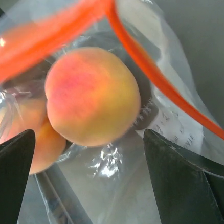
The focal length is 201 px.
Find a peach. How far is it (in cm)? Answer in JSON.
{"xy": [91, 97], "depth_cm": 14.2}
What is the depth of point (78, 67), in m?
0.149
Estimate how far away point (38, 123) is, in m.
0.192
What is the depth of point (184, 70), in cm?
16.1
